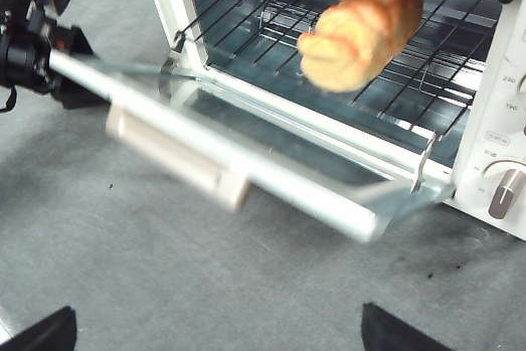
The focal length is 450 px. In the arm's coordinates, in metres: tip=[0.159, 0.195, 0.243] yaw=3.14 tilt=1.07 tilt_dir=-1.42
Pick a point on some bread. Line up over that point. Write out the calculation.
Bread: pixel (362, 31)
Going straight down, the gripper lands: below the image
Error right in the image ≈ 0.083 m
Error up in the image ≈ 0.244 m
Image right, in the arm's axes = (cos(yaw), sin(yaw)) = (cos(3.14), sin(3.14)) = (-1.000, 0.002)
Image up, in the arm's axes = (-sin(yaw), cos(yaw)) = (-0.002, -1.000)
Move = error right · image right + error up · image up = 0.083 · (-1.000, 0.002) + 0.244 · (-0.002, -1.000) = (-0.083, -0.244) m
New position = tip + move = (0.159, 0.195) + (-0.083, -0.244) = (0.076, -0.049) m
Distance to move = √((-0.083)² + (-0.244)²) = 0.258 m
Lined up to begin with (within 0.02 m)? 0.258 ≥ 0.02, so no
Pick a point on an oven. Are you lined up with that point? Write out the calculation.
Oven: pixel (227, 114)
Going straight down, the gripper lands: below the image
Error right in the image ≈ -0.042 m
Error up in the image ≈ 0.338 m
Image right, in the arm's axes = (cos(yaw), sin(yaw)) = (cos(3.14), sin(3.14)) = (-1.000, 0.002)
Image up, in the arm's axes = (-sin(yaw), cos(yaw)) = (-0.002, -1.000)
Move = error right · image right + error up · image up = -0.042 · (-1.000, 0.002) + 0.338 · (-0.002, -1.000) = (0.041, -0.338) m
New position = tip + move = (0.159, 0.195) + (0.041, -0.338) = (0.200, -0.143) m
Distance to move = √(0.041² + (-0.338)²) = 0.340 m
Lined up (within 0.02 m)? 0.340 ≥ 0.02, so no
